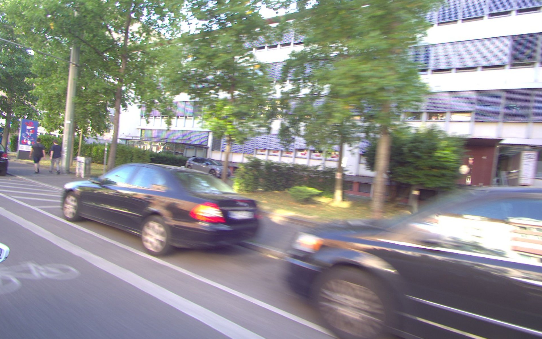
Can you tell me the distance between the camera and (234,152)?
2920 cm

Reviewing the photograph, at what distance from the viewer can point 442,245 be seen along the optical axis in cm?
229

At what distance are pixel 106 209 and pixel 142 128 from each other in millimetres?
35292

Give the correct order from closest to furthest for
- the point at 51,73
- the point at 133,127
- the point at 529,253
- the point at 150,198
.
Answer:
the point at 529,253 < the point at 150,198 < the point at 51,73 < the point at 133,127

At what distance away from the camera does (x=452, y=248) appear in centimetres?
229

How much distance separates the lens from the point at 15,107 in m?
23.5

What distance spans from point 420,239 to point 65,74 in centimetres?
1948

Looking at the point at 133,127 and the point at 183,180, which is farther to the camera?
the point at 133,127

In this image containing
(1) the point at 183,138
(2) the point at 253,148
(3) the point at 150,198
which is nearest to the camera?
(3) the point at 150,198

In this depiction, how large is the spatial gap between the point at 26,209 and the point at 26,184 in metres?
6.15

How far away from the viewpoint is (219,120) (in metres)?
11.9

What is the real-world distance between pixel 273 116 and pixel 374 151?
23.1ft

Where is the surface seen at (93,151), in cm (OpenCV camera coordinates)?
(-1587, -150, 2512)

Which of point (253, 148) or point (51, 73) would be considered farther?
point (253, 148)

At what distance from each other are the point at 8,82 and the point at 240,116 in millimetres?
25231

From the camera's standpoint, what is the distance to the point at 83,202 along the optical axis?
5742 millimetres

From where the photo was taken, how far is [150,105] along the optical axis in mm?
14584

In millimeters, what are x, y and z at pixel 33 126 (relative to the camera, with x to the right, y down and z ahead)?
(-18378, -3211, 21762)

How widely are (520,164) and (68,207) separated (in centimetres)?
2058

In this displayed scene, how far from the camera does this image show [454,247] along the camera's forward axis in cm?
239

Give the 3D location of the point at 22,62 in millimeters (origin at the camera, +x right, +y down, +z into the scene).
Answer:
(-21814, -8983, 24879)

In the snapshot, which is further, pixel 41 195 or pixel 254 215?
pixel 41 195

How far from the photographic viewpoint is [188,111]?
32.9m
